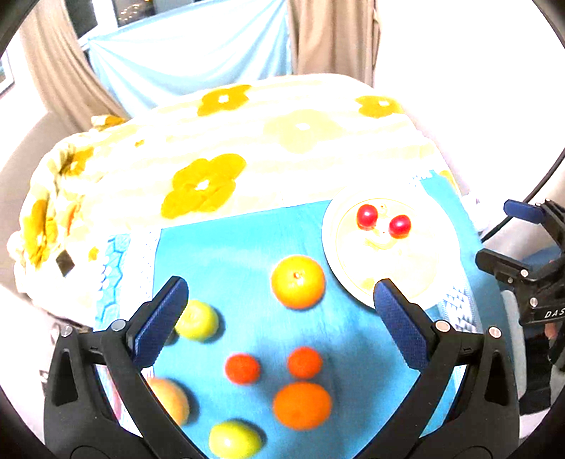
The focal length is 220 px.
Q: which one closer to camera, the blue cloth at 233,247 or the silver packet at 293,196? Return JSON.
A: {"result": "blue cloth"}
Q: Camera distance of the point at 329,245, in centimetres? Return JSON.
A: {"result_cm": 25.8}
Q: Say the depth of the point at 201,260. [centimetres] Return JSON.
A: {"result_cm": 29.5}
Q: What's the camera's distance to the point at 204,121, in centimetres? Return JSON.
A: {"result_cm": 82.1}
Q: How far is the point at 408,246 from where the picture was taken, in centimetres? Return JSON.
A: {"result_cm": 27.3}
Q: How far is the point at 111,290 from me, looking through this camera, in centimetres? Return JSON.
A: {"result_cm": 26.7}
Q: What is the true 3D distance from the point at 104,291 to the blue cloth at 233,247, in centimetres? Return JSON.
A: {"result_cm": 24.5}
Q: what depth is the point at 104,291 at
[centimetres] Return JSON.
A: {"result_cm": 26.5}
